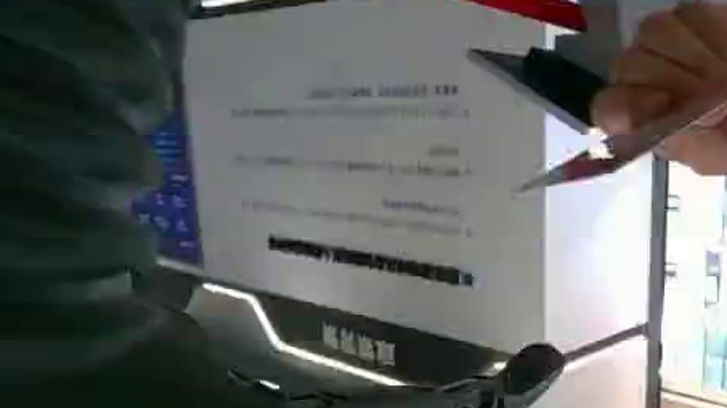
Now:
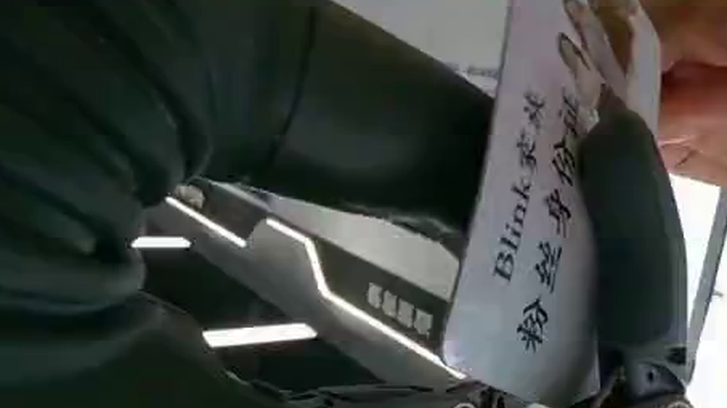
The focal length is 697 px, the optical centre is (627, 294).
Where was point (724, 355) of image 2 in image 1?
[689, 330]
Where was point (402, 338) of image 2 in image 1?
[366, 373]
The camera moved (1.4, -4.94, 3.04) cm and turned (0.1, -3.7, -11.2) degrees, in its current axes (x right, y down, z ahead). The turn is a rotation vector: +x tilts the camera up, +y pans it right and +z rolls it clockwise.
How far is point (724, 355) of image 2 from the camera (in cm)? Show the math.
In image 1: (689, 330)
Lens distortion: small
Without the rotation = (689, 330) rotated by (-0.1, 3.7, 11.2) degrees = (726, 347)
Disparity in y = 347 - 355 = -8 px, too small to triangulate
Estimated depth: about 440.5 cm
